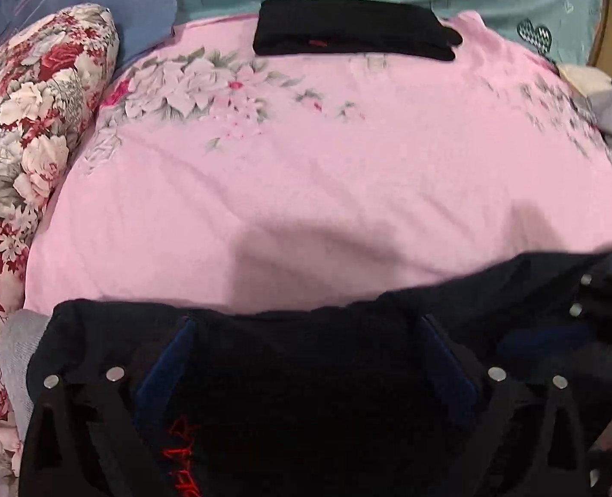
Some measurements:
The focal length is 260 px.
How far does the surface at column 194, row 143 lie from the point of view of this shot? 19.1 cm.
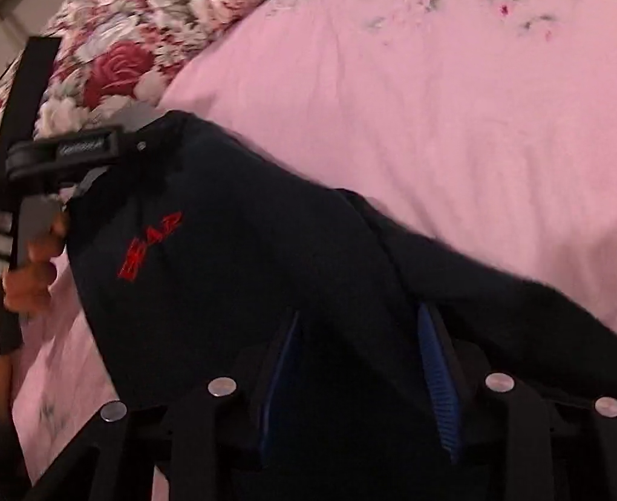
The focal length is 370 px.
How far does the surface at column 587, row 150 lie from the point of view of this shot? 12.3 cm.
